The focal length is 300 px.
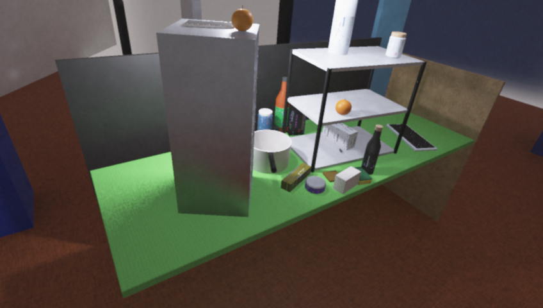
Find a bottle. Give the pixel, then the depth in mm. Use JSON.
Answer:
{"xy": [372, 151], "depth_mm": 1315}

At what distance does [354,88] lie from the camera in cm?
221.5

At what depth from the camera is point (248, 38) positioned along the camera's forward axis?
790 mm

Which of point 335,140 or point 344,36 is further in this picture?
point 335,140

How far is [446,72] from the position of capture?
1798 mm

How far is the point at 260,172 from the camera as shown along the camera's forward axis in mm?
1332

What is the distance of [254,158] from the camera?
1.311m

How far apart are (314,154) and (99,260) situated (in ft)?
4.237

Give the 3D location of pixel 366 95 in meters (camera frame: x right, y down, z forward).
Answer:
(0.494, -0.305, 1.575)

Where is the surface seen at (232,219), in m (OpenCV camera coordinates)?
(-0.137, 0.233, 1.075)

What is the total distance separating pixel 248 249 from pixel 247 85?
1196 mm

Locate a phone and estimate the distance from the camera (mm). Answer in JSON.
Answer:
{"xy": [209, 24], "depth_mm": 874}

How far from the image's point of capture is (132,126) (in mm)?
1448

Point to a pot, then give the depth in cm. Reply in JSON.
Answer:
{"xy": [271, 144], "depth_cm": 147.2}

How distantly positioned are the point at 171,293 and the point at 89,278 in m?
0.434

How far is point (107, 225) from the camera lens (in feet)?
3.319

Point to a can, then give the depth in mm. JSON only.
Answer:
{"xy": [315, 185], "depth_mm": 1224}

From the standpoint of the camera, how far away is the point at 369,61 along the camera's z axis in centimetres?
125.3

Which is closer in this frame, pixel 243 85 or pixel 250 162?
pixel 243 85

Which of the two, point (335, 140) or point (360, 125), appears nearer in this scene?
point (335, 140)

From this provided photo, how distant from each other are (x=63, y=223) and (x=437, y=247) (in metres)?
2.301
